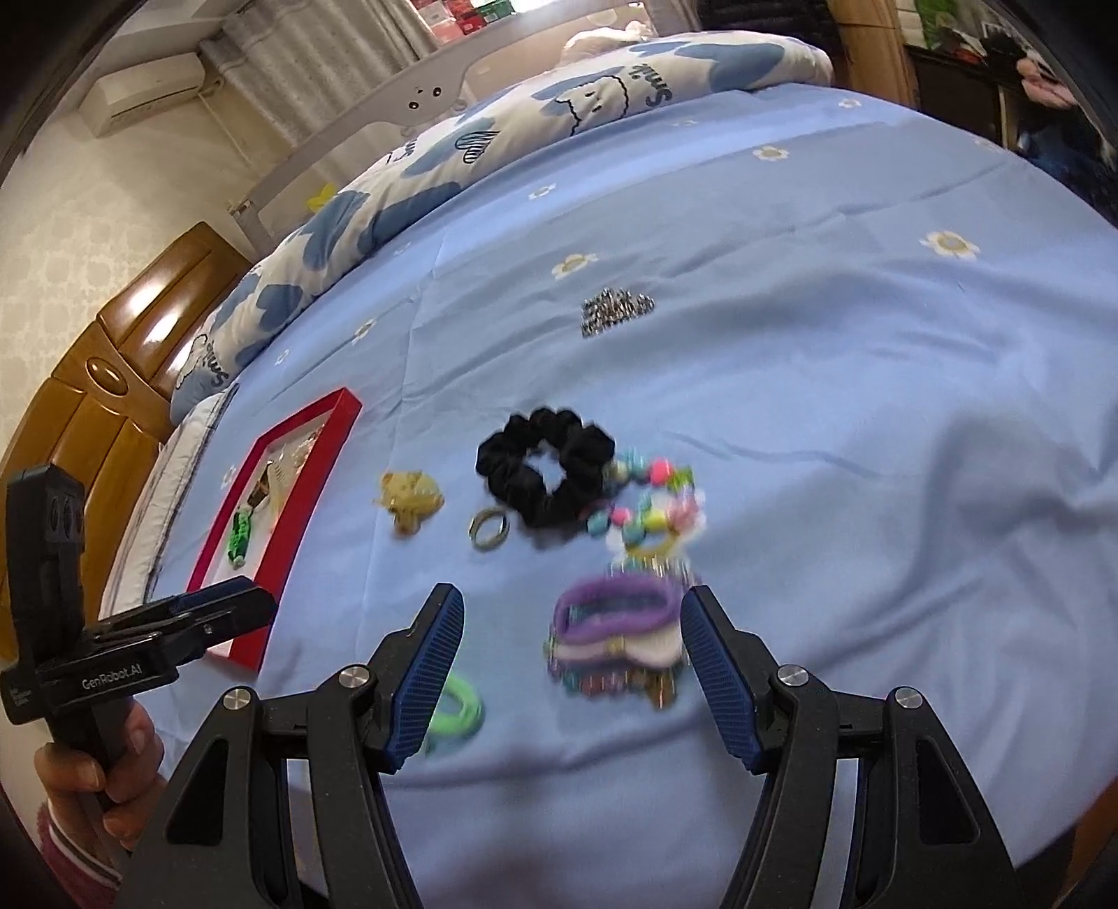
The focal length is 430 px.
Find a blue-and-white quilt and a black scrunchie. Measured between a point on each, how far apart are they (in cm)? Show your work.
Blue-and-white quilt: at (405, 197), depth ≈ 72.6 cm
Black scrunchie: at (584, 449), depth ≈ 19.6 cm
Difference across the image ≈ 68.8 cm
Depth difference = 72.6 - 19.6 = 53.0 cm
Total distance = √(difference across the image² + depth difference²) = √(68.8² + 53.0²) = 86.8 cm
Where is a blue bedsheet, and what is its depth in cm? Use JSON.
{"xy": [875, 358], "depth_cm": 17.6}
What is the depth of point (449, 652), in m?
0.101
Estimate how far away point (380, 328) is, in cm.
50.0
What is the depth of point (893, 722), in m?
0.054
